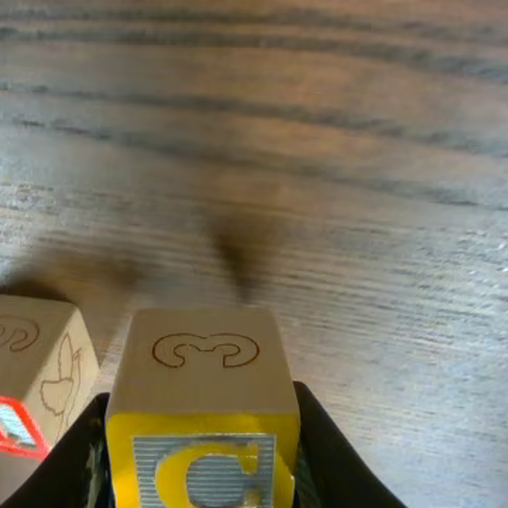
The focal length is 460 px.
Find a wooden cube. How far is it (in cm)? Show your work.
Position in the image: (205, 411)
Endpoints: (107, 407), (298, 407)
Span in pixels = 298 - 107 = 191 px
Real span ≈ 3.0 cm
Distance = focal length · real span / span in pixels = 460 · 3.0 / 191 = 7.2 cm
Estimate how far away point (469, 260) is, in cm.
8.4
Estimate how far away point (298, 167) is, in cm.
8.1
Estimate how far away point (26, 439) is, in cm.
11.4
